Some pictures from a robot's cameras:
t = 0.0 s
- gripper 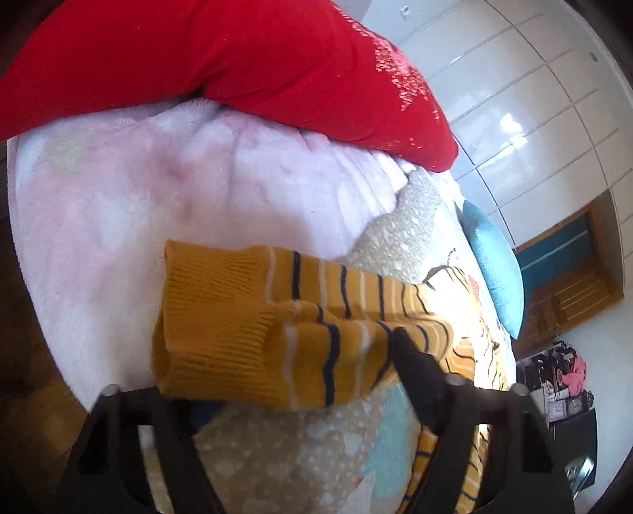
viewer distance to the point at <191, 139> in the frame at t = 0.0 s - 0.138 m
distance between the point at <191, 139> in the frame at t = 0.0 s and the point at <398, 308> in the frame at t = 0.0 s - 0.189 m
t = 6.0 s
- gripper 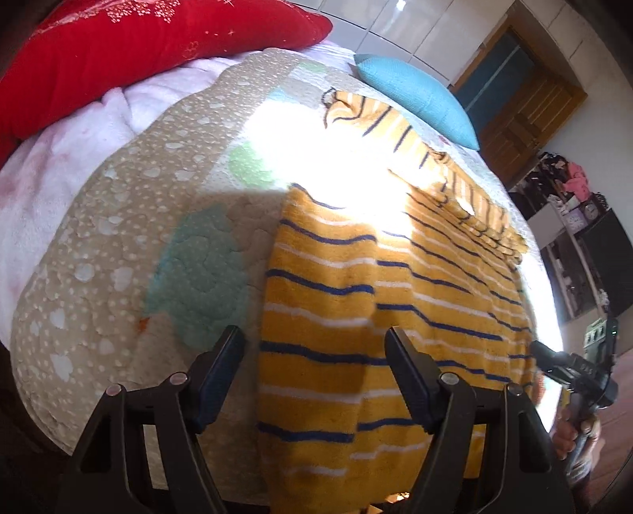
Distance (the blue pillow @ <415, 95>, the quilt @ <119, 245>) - 0.699 m
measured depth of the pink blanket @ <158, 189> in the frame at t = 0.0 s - 0.105 m
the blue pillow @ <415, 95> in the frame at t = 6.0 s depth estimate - 0.490 m
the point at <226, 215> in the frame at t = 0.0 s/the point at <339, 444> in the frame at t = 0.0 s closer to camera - the point at <339, 444> in the frame at t = 0.0 s
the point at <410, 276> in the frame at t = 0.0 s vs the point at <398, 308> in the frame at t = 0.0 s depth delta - 0.099 m
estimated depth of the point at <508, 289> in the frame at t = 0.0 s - 0.565 m
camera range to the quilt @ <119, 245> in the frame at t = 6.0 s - 0.110 m
